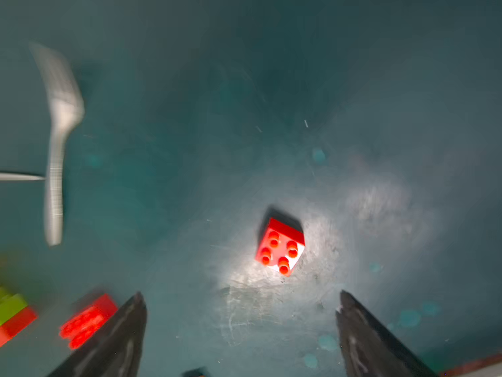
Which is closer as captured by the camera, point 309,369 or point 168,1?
point 168,1

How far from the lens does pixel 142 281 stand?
24.0 cm

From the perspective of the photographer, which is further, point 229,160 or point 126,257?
point 126,257

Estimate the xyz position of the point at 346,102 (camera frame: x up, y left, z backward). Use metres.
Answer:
(0.059, -0.069, -0.167)

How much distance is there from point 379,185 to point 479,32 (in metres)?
0.105

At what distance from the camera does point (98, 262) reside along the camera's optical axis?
243 millimetres

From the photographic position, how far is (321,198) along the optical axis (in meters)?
0.188

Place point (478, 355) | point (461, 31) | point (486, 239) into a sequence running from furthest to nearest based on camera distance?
1. point (478, 355)
2. point (486, 239)
3. point (461, 31)

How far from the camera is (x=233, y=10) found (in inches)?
6.34

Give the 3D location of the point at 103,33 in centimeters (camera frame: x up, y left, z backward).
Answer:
(12.3, 12.6, -17.8)

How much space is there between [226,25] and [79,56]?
137 mm

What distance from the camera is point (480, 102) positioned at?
0.157 metres

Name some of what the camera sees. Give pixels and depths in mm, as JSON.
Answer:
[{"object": "small red brick", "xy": [281, 247], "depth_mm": 188}]

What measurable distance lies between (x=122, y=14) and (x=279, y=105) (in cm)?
14.6

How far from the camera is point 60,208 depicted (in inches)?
9.11

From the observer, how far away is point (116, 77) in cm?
18.6

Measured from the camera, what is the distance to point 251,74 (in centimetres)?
17.1

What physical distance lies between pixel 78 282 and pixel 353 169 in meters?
0.318
